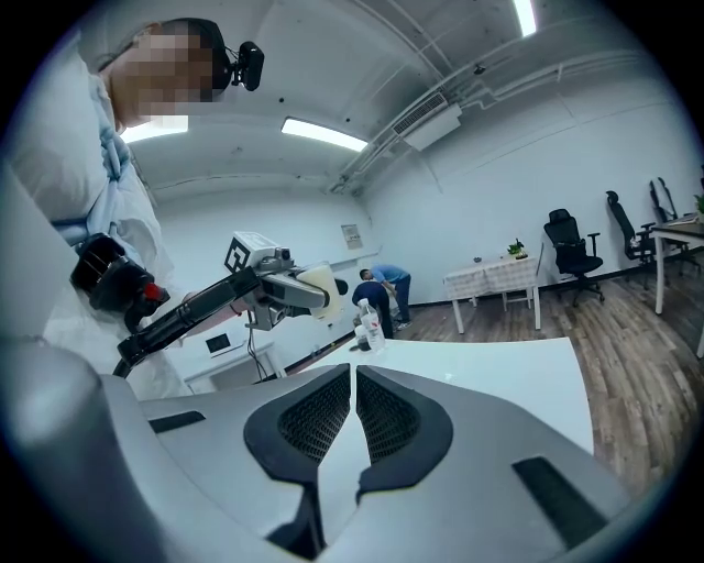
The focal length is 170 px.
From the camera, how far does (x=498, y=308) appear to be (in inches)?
76.46

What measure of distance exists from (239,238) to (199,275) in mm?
2504

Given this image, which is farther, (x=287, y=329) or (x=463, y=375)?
(x=287, y=329)

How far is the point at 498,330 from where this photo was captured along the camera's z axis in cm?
151.0

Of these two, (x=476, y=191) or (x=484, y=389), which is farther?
(x=476, y=191)

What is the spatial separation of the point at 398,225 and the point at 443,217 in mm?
963

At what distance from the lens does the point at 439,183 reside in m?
2.489

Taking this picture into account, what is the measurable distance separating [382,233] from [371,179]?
1.278 metres

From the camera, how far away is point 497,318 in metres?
1.744

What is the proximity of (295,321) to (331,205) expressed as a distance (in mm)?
2415

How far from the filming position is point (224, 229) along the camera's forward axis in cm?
207.3

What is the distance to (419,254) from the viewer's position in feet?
10.423

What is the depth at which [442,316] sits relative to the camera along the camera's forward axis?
2594 mm

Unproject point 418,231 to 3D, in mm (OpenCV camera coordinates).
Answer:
(1298, -1016, 3058)

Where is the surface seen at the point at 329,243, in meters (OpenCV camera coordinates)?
(-0.435, -0.759, 3.113)

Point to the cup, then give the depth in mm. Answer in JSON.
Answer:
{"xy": [327, 302], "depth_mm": 211}

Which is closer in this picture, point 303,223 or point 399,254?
point 303,223

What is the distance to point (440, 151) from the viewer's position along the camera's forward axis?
7.443 feet
